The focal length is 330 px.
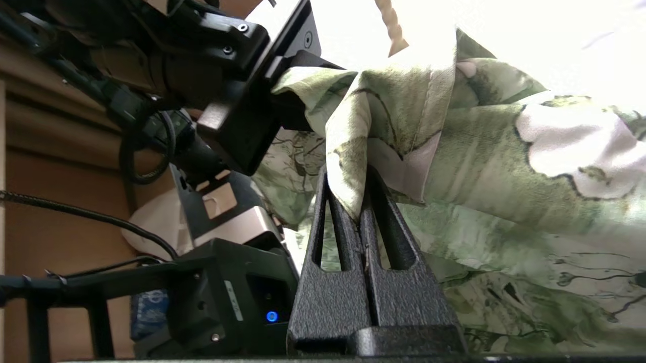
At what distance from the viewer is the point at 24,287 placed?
0.212 m

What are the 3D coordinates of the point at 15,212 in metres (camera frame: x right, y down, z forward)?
(-1.217, 0.119, 1.269)

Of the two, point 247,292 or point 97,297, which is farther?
point 247,292

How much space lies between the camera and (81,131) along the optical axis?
155.0cm

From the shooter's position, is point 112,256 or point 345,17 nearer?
point 345,17

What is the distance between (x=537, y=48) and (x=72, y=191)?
187.9 centimetres

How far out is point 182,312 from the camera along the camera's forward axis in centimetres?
29.7

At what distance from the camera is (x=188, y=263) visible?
0.306 meters

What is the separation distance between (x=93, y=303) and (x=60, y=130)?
1.640 meters

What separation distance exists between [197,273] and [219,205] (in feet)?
1.075

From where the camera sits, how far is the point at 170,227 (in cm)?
146.8

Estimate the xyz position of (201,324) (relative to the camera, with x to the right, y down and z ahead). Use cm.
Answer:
(-11.0, 12.8, 28.8)

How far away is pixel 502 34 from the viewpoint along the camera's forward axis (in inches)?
18.73

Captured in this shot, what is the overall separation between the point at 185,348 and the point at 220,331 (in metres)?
0.039

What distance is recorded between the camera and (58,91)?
4.536ft

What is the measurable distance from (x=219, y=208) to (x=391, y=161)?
0.537 m

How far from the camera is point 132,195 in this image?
1832 mm

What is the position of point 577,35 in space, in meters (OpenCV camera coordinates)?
(0.341, -0.197, 0.429)

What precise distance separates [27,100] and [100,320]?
5.113 ft

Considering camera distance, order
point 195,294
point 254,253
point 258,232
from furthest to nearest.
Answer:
point 258,232 → point 254,253 → point 195,294

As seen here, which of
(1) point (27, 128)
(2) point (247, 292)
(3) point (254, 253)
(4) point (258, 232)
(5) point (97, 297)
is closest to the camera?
(5) point (97, 297)

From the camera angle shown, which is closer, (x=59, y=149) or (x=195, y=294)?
(x=195, y=294)

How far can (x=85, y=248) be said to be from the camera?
143.9 cm
